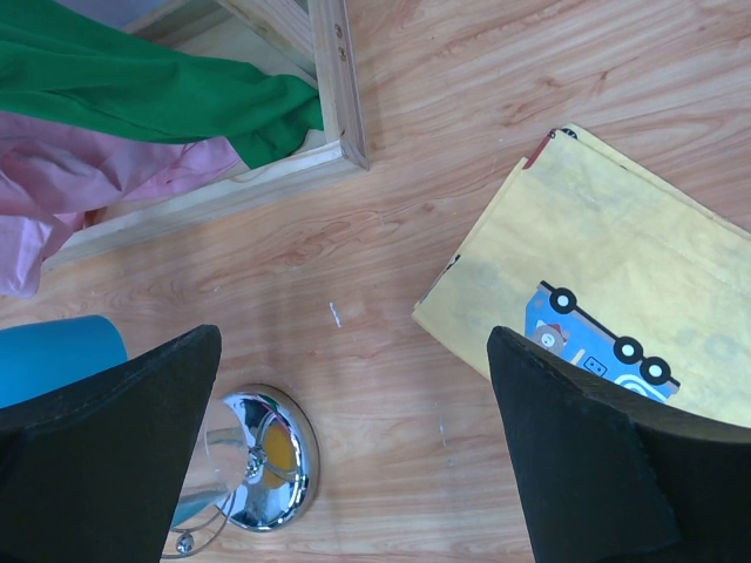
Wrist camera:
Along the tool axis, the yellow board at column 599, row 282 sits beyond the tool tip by 135 mm.
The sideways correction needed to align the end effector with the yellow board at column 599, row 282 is 175 mm right.
